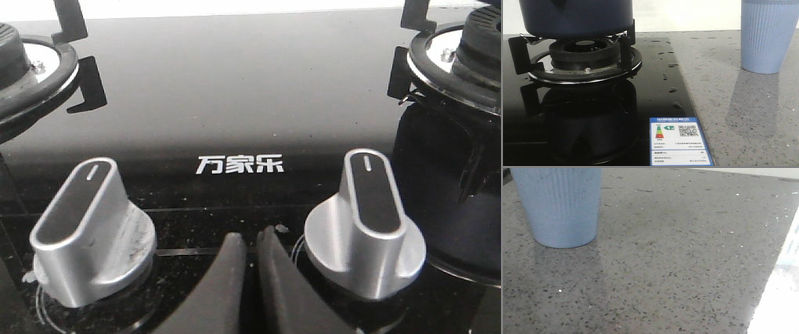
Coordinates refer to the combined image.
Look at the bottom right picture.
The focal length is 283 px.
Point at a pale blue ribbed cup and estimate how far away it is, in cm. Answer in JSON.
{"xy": [557, 200], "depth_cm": 21.6}
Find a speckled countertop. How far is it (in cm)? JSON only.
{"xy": [697, 275], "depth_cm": 23.3}
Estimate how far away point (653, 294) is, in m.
0.21
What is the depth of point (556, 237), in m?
0.24
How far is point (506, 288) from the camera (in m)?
0.20
